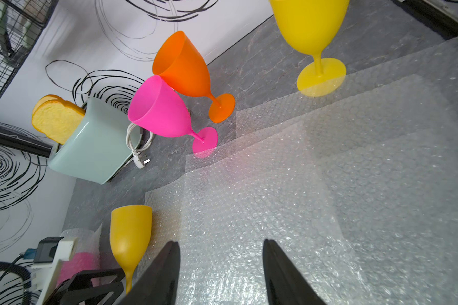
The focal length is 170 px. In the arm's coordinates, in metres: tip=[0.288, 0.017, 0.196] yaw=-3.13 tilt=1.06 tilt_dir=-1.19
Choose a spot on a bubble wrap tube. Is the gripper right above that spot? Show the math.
Bubble wrap tube: pixel (257, 196)
Where the gripper would land: (295, 249)
Offset right in the image: about -0.047 m
Offset up in the image: about 0.072 m
Image right, in the arm's axes = (cos(yaw), sin(yaw)) = (cos(-3.13), sin(-3.13)) = (-1.000, -0.012)
Image up, in the arm's axes = (-sin(yaw), cos(yaw)) = (0.012, -1.000)
Move = offset right * image right + offset up * image up = -0.047 * (-1.000, -0.012) + 0.072 * (0.012, -1.000) = (0.048, -0.071) m
Target = tip + move = (0.288, 0.017) + (0.048, -0.071) = (0.336, -0.054) m
Distance to move = sqrt(0.048^2 + (-0.071)^2) = 0.086 m
Lined up (within 0.02 m)? 0.086 >= 0.02, so no
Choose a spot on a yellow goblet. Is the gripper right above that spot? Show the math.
Yellow goblet: pixel (130, 229)
Where the gripper would land: (295, 249)
Offset right in the image: about -0.288 m
Offset up in the image: about 0.027 m
Image right, in the arm's axes = (cos(yaw), sin(yaw)) = (cos(-3.13), sin(-3.13)) = (-1.000, -0.012)
Image up, in the arm's axes = (-sin(yaw), cos(yaw)) = (0.012, -1.000)
Move = offset right * image right + offset up * image up = -0.288 * (-1.000, -0.012) + 0.027 * (0.012, -1.000) = (0.288, -0.024) m
Target = tip + move = (0.288, 0.017) + (0.288, -0.024) = (0.576, -0.007) m
Distance to move = sqrt(0.288^2 + (-0.024)^2) = 0.289 m
Lined up (within 0.02 m)? 0.289 >= 0.02, so no
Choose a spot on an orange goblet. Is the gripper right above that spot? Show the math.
Orange goblet: pixel (180, 65)
Where the gripper would land: (295, 249)
Offset right in the image: about -0.097 m
Offset up in the image: about 0.237 m
Image right, in the arm's axes = (cos(yaw), sin(yaw)) = (cos(-3.13), sin(-3.13)) = (-1.000, -0.012)
Image up, in the arm's axes = (-sin(yaw), cos(yaw)) = (0.012, -1.000)
Move = offset right * image right + offset up * image up = -0.097 * (-1.000, -0.012) + 0.237 * (0.012, -1.000) = (0.100, -0.236) m
Target = tip + move = (0.288, 0.017) + (0.100, -0.236) = (0.388, -0.219) m
Distance to move = sqrt(0.100^2 + (-0.236)^2) = 0.256 m
Lined up (within 0.02 m)? 0.256 >= 0.02, so no
